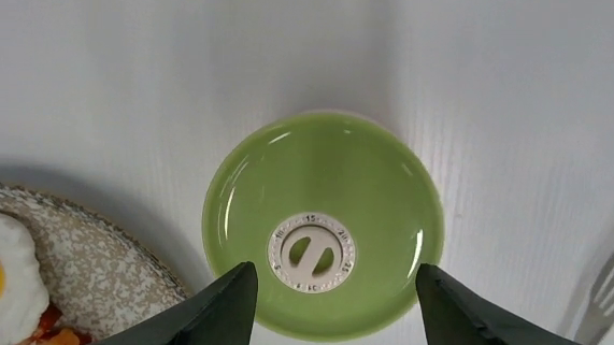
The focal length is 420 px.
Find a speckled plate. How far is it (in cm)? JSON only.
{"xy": [109, 285], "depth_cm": 28.4}
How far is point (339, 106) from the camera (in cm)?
24.8
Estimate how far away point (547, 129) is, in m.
0.248
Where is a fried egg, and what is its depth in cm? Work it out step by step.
Position in the image: (25, 299)
Opposite edges: (24, 227), (24, 340)
Size in the image = 340 - 227 = 113 px
Real size ≈ 7.5 cm
Distance from the camera = focal length * real size / size in the image = 420 * 7.5 / 113 = 27.9 cm
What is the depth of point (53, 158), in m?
0.265
